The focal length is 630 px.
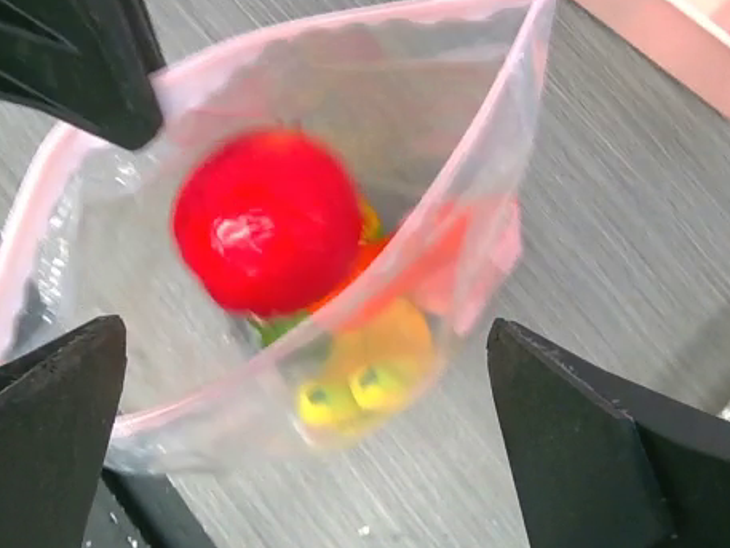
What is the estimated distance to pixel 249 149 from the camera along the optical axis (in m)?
0.191

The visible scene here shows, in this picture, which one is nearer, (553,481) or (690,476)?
(690,476)

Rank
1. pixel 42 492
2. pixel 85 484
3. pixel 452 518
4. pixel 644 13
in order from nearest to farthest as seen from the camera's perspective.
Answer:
1. pixel 42 492
2. pixel 85 484
3. pixel 644 13
4. pixel 452 518

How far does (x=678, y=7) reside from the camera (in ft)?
1.225

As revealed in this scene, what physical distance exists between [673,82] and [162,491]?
47.5cm

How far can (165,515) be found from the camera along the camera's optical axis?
0.462 m

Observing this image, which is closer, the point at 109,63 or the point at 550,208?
the point at 109,63

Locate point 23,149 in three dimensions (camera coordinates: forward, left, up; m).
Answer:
(0.467, 0.269, 0.098)

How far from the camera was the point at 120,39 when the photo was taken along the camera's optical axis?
13.4 centimetres

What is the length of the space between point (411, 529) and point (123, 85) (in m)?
0.388

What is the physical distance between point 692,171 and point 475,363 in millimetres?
202

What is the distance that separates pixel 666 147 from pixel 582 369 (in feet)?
1.301

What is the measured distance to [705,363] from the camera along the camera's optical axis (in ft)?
1.459

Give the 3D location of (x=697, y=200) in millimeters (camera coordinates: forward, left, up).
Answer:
(449, -230, 51)

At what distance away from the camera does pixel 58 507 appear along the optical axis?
0.356 ft

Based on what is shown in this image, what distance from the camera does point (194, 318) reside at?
1.502 ft

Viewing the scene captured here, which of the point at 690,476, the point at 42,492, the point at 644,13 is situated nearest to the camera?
the point at 690,476

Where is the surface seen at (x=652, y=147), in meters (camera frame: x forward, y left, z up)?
(0.451, -0.201, 0.089)

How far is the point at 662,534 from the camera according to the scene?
0.259ft

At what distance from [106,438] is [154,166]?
0.085 metres

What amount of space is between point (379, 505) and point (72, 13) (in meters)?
0.397

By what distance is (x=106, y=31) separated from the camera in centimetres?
12.9

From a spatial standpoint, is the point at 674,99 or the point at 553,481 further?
the point at 674,99
